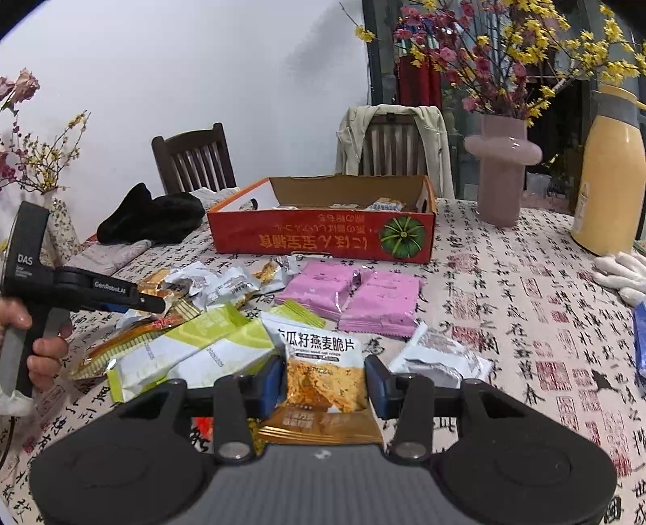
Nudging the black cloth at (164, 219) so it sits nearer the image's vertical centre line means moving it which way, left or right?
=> Right
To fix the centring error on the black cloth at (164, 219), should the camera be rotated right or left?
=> Left
